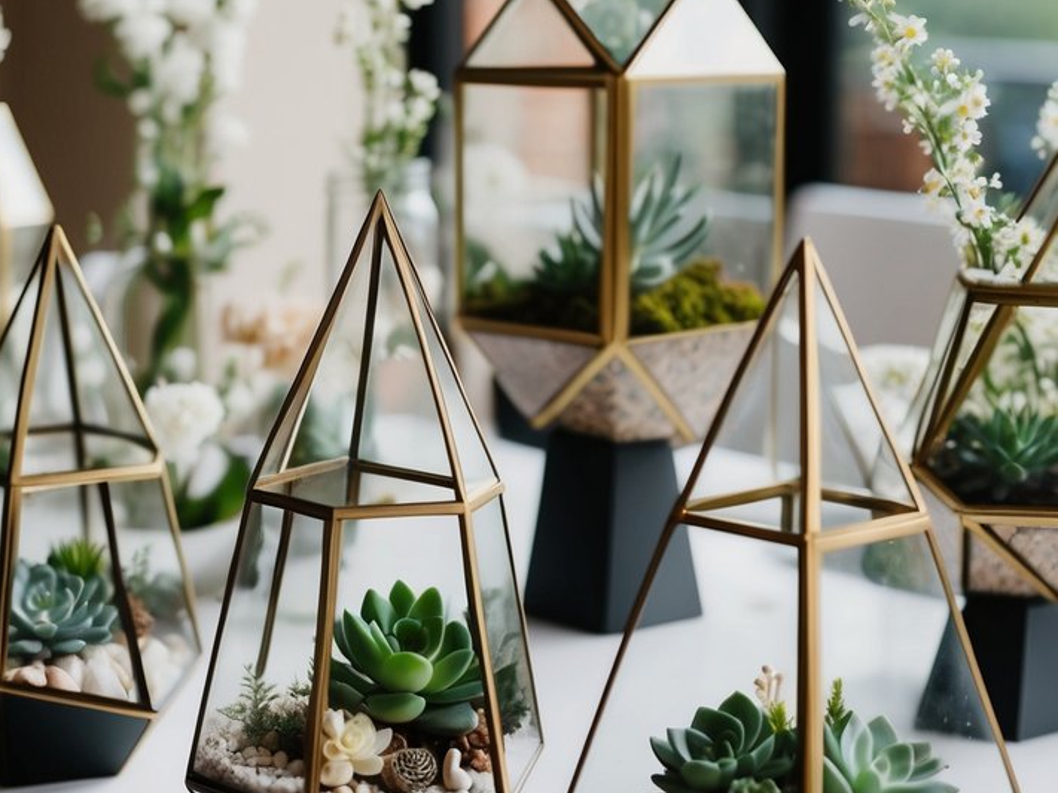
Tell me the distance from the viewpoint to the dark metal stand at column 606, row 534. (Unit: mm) About 1324 millimetres
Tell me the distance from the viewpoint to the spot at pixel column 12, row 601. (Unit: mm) About 1102 millimetres
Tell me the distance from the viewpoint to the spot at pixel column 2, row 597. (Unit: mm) About 1094 millimetres
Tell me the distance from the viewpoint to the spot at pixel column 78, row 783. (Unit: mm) About 1114 millimetres
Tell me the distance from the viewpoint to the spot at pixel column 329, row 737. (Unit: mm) About 965 millimetres
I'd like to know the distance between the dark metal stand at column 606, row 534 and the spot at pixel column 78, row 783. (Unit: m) About 0.305 metres
